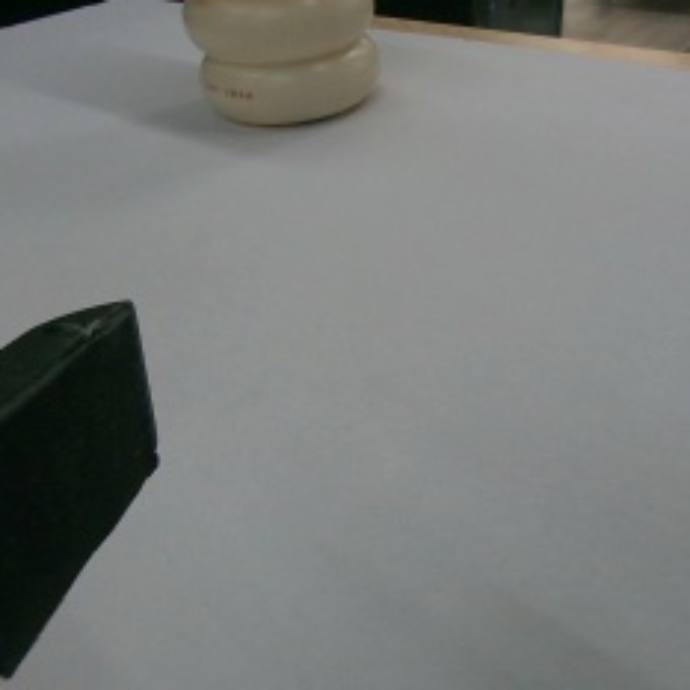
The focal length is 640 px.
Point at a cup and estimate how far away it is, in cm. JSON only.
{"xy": [285, 51], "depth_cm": 32.5}
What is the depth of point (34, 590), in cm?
6.5
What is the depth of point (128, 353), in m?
0.084
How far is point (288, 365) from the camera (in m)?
0.203
